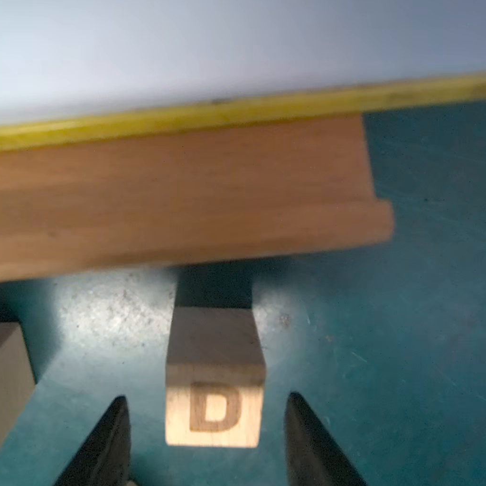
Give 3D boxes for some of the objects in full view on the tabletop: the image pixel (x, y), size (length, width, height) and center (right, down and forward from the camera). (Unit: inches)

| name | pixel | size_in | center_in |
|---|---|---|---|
| wooden letter block | [216, 366] | [1.3, 1.1, 1.2] | [-0.4, 1.5, 4.3] |

